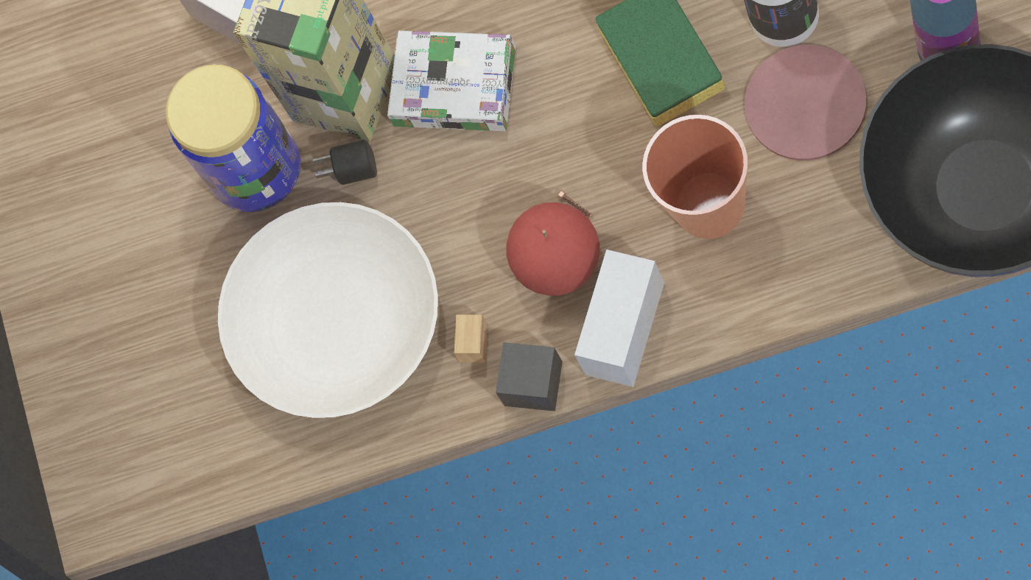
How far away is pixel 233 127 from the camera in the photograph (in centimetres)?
253.2

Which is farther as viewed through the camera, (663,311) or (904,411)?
(904,411)

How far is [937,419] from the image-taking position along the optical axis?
341.8cm

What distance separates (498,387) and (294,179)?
252 mm

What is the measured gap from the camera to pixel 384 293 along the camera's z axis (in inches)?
103.13

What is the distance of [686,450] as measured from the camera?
3453 millimetres

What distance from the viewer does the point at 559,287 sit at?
2.56 metres

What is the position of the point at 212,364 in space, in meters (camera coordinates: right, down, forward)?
(-0.237, 0.059, 2.630)

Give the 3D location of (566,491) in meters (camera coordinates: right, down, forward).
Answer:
(0.053, 0.208, 3.462)

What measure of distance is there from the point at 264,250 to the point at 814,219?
1.407ft

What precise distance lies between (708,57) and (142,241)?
0.47 meters

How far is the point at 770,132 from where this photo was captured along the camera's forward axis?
260.5 centimetres

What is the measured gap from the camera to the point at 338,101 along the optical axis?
2582 millimetres

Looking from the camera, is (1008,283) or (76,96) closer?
(76,96)

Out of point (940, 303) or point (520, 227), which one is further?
point (940, 303)

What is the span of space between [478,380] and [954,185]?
1.295 ft

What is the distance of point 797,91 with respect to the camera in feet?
8.57

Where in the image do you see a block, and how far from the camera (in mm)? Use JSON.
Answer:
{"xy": [529, 376], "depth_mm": 2542}
